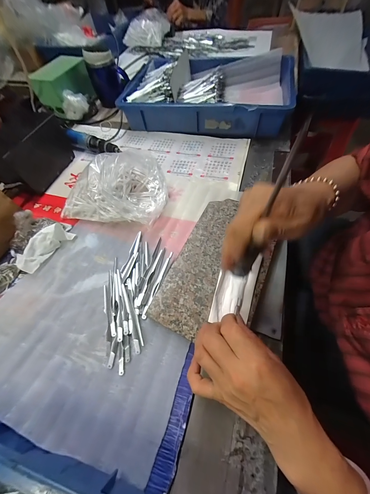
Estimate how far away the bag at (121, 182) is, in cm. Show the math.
Edges: (66, 198), (168, 198)
Actual size ~ 20.3 cm
Size in pixels = 168 - 66 = 102 px
Focal length ~ 190 px
Distance from the camera = focal length * actual size / size in pixels = 190 * 20.3 / 102 = 37.8 cm
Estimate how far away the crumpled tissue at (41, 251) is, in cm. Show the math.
Edges: (18, 268), (68, 225)
Actual size ~ 12.0 cm
Size in pixels = sqrt((68 - 18)**2 + (268 - 225)**2) = 66 px
Distance from the camera = focal length * actual size / size in pixels = 190 * 12.0 / 66 = 34.5 cm
